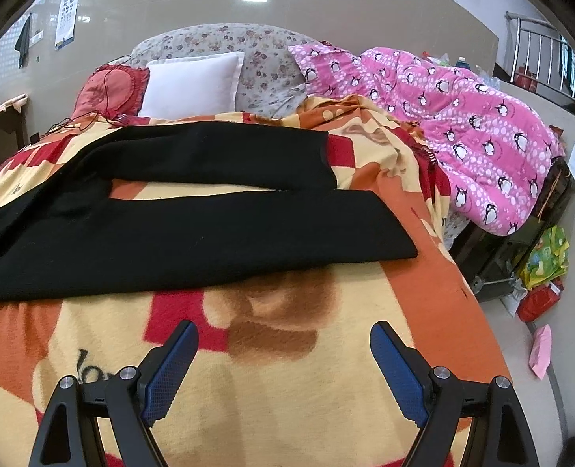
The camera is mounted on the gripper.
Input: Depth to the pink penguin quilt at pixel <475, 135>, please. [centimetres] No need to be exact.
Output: 52
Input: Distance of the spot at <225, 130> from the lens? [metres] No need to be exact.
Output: 0.30
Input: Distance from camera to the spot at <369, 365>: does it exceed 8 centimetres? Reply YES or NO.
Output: YES.
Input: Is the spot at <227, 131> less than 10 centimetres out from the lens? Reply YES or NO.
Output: NO.
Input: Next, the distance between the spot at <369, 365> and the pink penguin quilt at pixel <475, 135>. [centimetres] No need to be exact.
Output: 75
